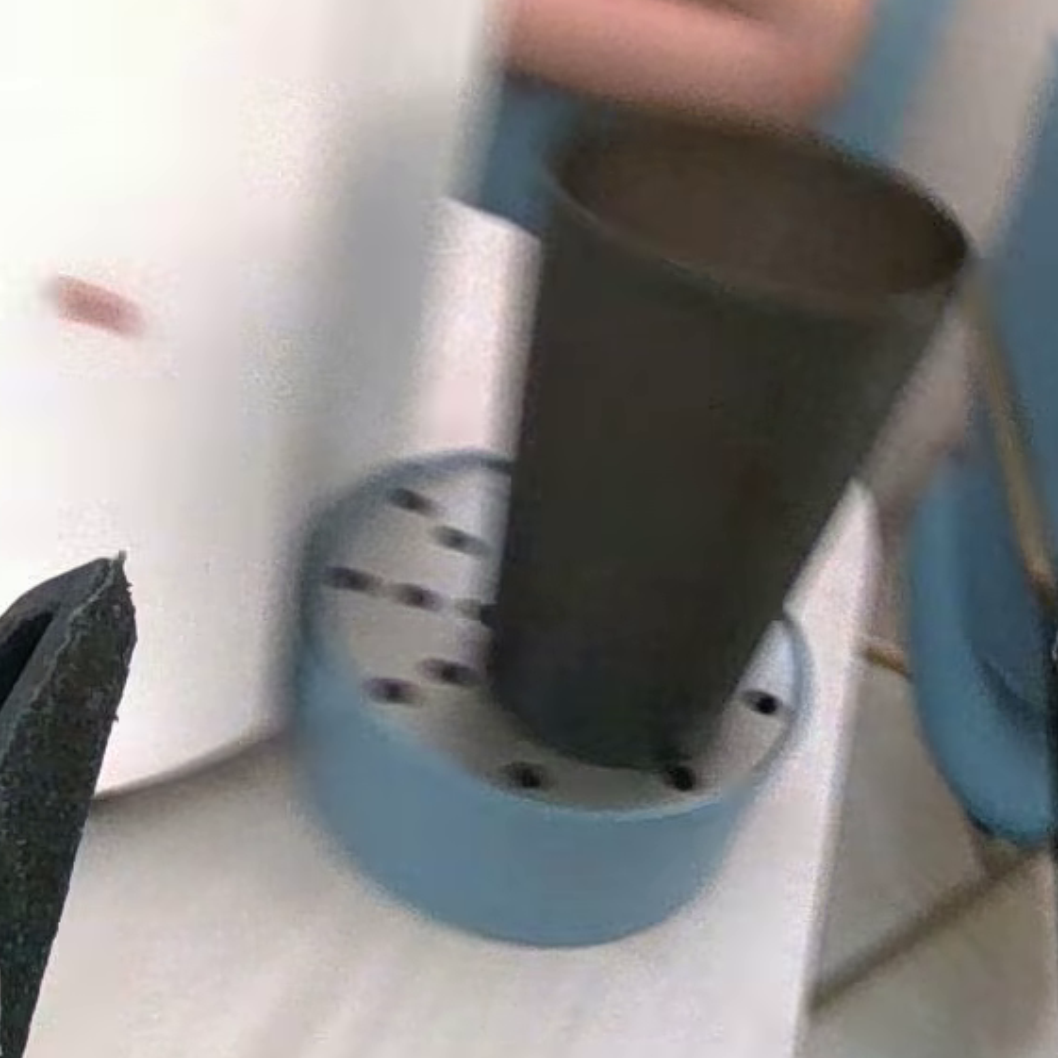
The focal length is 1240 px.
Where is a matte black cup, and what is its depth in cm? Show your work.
Position in the image: (821, 251)
Endpoints: (676, 763), (773, 137)
Span in the image = √((773 - 676)² + (763 - 137)²) = 633 px
Actual span ≈ 12.9 cm
Distance from the camera = focal length · actual span / span in the image = 1240 · 12.9 / 633 = 25.3 cm
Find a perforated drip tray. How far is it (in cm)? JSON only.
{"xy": [400, 604], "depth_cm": 29.4}
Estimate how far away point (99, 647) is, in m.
0.126
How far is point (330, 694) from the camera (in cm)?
28.6
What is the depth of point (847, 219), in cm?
24.1
